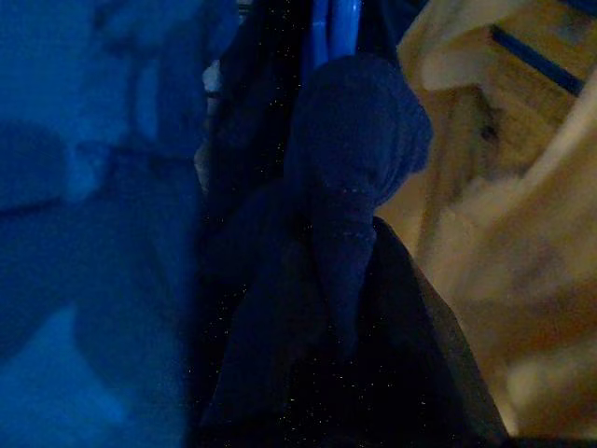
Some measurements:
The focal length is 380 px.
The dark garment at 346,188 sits 72 mm from the camera.
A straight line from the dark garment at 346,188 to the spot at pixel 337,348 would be 29 mm long.
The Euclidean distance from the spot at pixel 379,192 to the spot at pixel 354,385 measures 36 mm.
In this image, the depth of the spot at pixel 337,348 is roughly 66 mm.
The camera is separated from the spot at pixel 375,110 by 86 mm.
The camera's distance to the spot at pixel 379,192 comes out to 76 mm.
